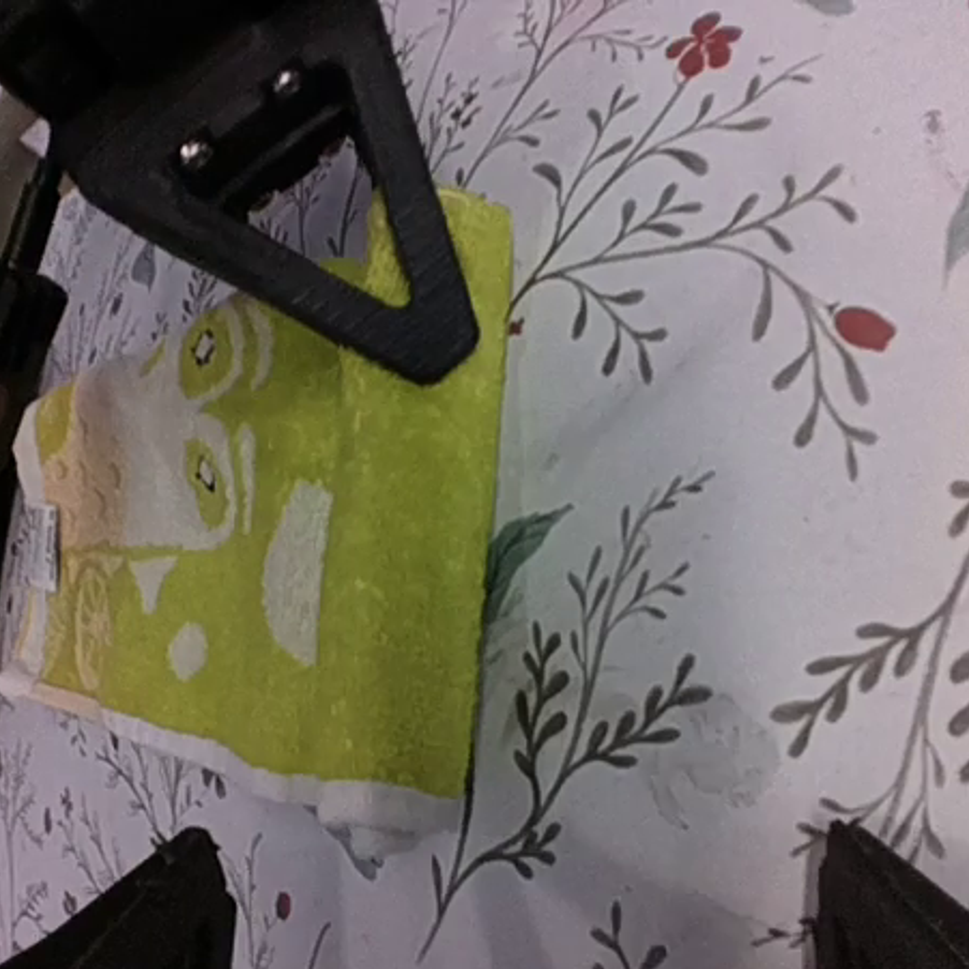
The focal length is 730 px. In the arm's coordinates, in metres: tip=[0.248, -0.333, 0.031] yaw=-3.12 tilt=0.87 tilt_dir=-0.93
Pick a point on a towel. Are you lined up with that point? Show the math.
Towel: at (271, 505)
Going straight down, the gripper lands at: (614, 838)
Gap right in the image ≈ -0.072 m
Gap up in the image ≈ 0.065 m
Image right, in the arm's axes = (cos(yaw), sin(yaw)) = (cos(-3.12), sin(-3.12)) = (-1.000, -0.022)
Image up, in the arm's axes = (-sin(yaw), cos(yaw)) = (0.022, -1.000)
Move = gap right × image right + gap up × image up = -0.072 × (-1.000, -0.022) + 0.065 × (0.022, -1.000) = (0.073, -0.063) m
New position = tip + move = (0.248, -0.333) + (0.073, -0.063) = (0.321, -0.396) m
Distance to move = √(0.073² + (-0.063)²) = 0.096 m
Lined up (within 0.02 m)? 0.096 ≥ 0.02, so no
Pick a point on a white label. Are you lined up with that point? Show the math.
White label: at (41, 516)
Going straight down, the gripper lands at: (614, 838)
Gap right in the image ≈ -0.217 m
Gap up in the image ≈ 0.079 m
Image right, in the arm's axes = (cos(yaw), sin(yaw)) = (cos(-3.12), sin(-3.12)) = (-1.000, -0.022)
Image up, in the arm's axes = (-sin(yaw), cos(yaw)) = (0.022, -1.000)
Move = gap right × image right + gap up × image up = -0.217 × (-1.000, -0.022) + 0.079 × (0.022, -1.000) = (0.219, -0.074) m
New position = tip + move = (0.248, -0.333) + (0.219, -0.074) = (0.467, -0.407) m
Distance to move = √(0.219² + (-0.074)²) = 0.231 m
Lined up (within 0.02 m)? 0.231 ≥ 0.02, so no
